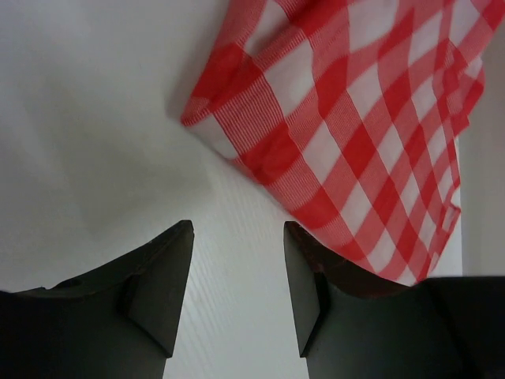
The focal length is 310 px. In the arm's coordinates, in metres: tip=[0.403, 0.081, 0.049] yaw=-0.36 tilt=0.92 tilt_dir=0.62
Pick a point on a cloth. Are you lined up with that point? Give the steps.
Cloth: at (337, 102)
Spot straight below the gripper: (202, 212)
Error right in the picture ≈ 0.087 m
Error up in the picture ≈ 0.066 m
Picture right, in the arm's axes = (cos(yaw), sin(yaw)) = (cos(-0.36), sin(-0.36)) = (0.936, -0.352)
Picture up, in the arm's axes = (-sin(yaw), cos(yaw)) = (0.352, 0.936)
Move = error right × picture right + error up × picture up = 0.087 × (0.936, -0.352) + 0.066 × (0.352, 0.936) = (0.105, 0.031) m
Goal = tip + move = (0.403, 0.081) + (0.105, 0.031) = (0.508, 0.112) m
Distance to move = √(0.105² + 0.031²) = 0.109 m
Lined up (within 0.02 m)? 0.109 ≥ 0.02, so no
